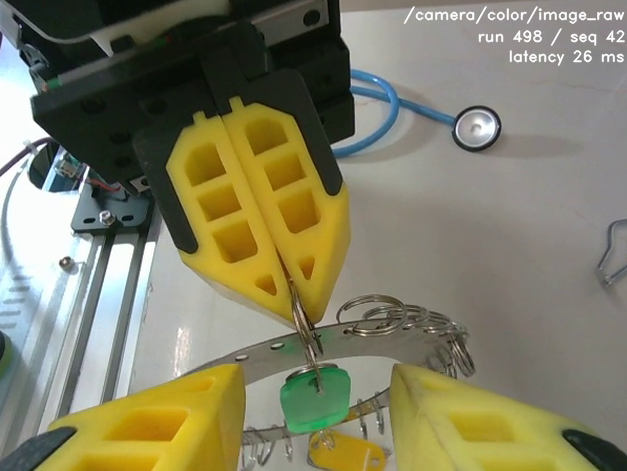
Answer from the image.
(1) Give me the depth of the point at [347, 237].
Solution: 0.122m
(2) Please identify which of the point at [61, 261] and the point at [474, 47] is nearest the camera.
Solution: the point at [61, 261]
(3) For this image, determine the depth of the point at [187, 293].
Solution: 0.331m
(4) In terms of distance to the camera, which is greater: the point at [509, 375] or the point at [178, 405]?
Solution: the point at [509, 375]
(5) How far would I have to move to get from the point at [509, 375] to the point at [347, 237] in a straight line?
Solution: 0.229m
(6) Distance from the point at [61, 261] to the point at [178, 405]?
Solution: 0.336m
